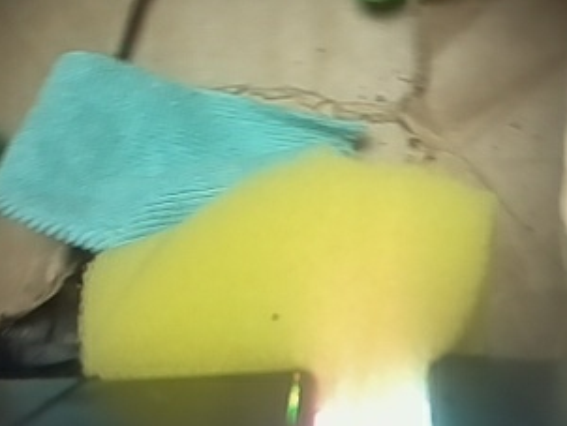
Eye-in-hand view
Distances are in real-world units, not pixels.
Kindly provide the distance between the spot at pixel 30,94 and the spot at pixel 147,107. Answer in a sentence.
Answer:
It's about 5.9 centimeters.
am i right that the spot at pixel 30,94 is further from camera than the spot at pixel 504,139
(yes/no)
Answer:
Yes.
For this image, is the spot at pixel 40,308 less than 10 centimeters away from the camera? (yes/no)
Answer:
No.
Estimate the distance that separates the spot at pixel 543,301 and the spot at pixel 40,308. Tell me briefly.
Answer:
Around 17.5 centimeters, point to point.
